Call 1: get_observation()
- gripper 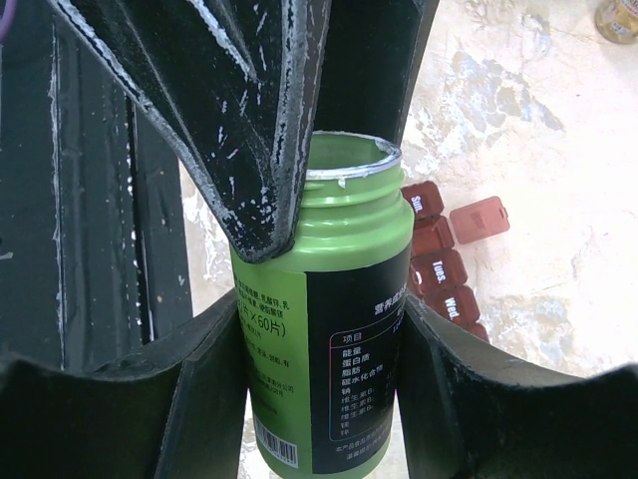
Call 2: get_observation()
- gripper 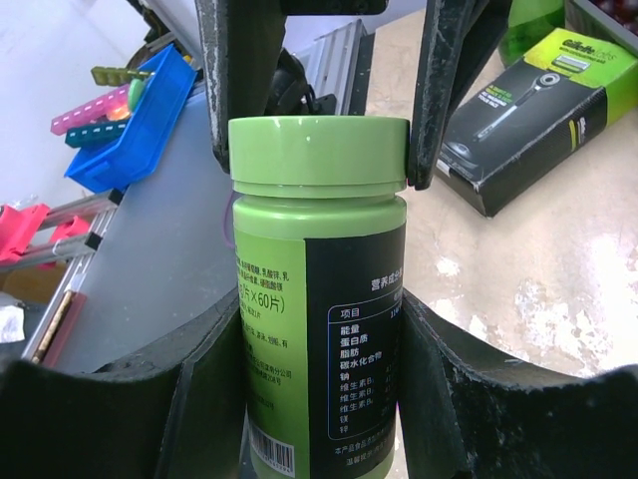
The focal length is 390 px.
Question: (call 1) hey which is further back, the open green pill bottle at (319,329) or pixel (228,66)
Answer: The open green pill bottle at (319,329) is the more distant one.

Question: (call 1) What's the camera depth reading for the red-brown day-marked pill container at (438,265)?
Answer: I'd estimate 29.6 cm.

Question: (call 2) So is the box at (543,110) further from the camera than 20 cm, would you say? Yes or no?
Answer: Yes

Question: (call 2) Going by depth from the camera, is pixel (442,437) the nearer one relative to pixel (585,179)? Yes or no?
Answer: Yes

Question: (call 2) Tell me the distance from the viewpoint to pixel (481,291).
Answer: Looks like 35.2 cm.

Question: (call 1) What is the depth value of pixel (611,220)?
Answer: Estimated at 32.4 cm.

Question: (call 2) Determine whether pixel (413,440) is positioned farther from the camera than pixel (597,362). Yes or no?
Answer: No

